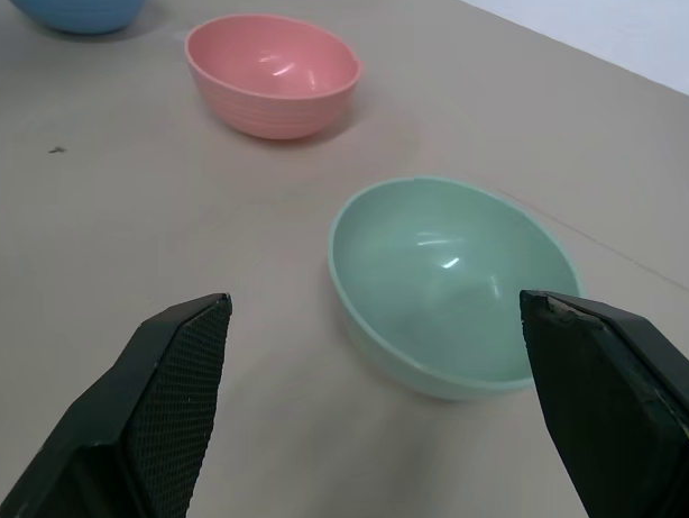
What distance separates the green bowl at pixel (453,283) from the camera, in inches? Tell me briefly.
The camera is separated from the green bowl at pixel (453,283) by 10.5 inches.

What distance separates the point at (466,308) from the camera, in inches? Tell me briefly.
The camera is separated from the point at (466,308) by 10.1 inches.

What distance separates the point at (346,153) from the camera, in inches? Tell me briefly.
The camera is separated from the point at (346,153) by 14.7 inches.

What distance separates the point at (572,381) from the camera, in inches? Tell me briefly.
The camera is separated from the point at (572,381) by 3.0 inches.

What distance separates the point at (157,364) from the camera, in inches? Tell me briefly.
The camera is separated from the point at (157,364) by 2.6 inches.

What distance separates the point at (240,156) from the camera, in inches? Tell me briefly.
The camera is separated from the point at (240,156) by 13.4 inches.

